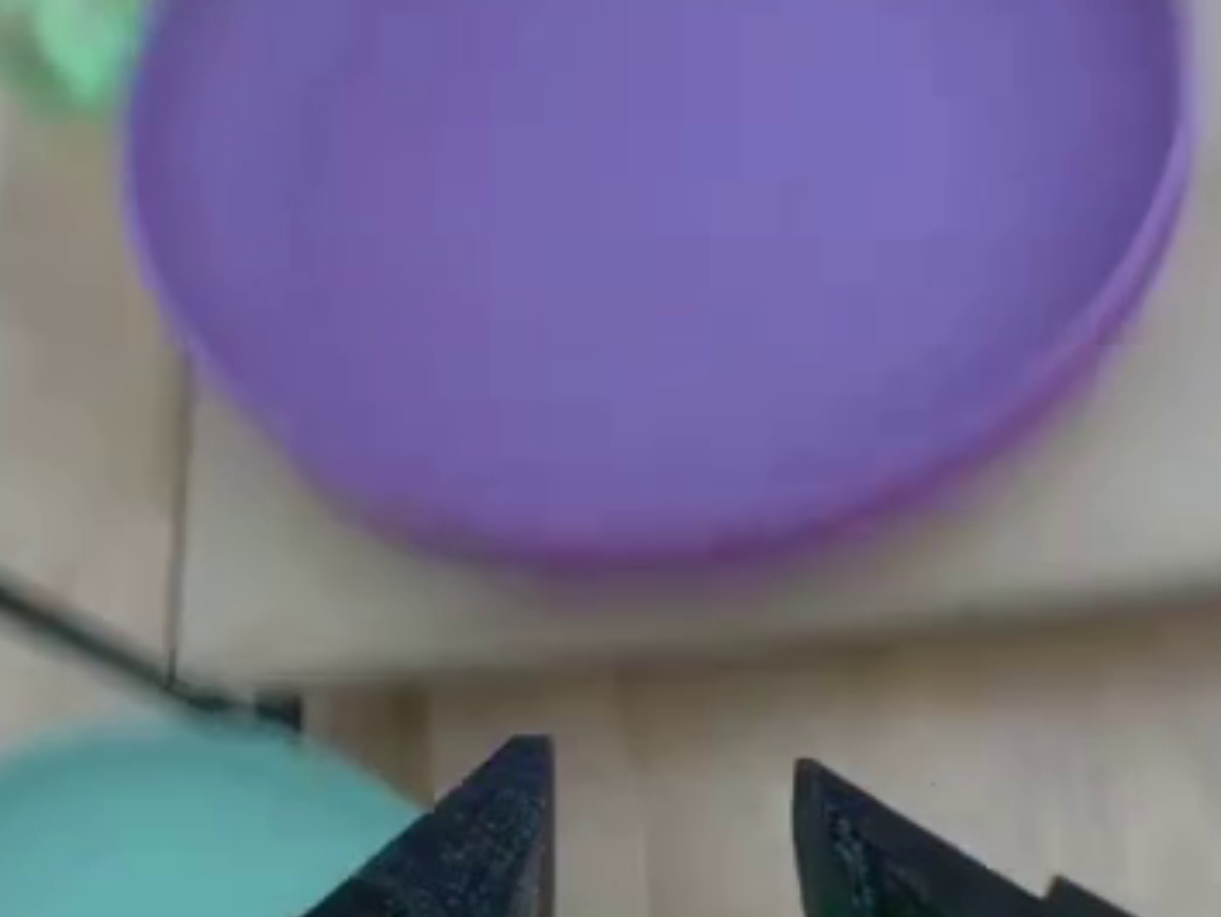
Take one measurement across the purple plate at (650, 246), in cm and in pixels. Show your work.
True span ≈ 17.3 cm
Edges: (146, 263), (1157, 263)
Span in pixels = 1157 - 146 = 1011 px
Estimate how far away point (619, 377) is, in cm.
21.1
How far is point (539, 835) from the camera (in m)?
0.087
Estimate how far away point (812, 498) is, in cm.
17.9
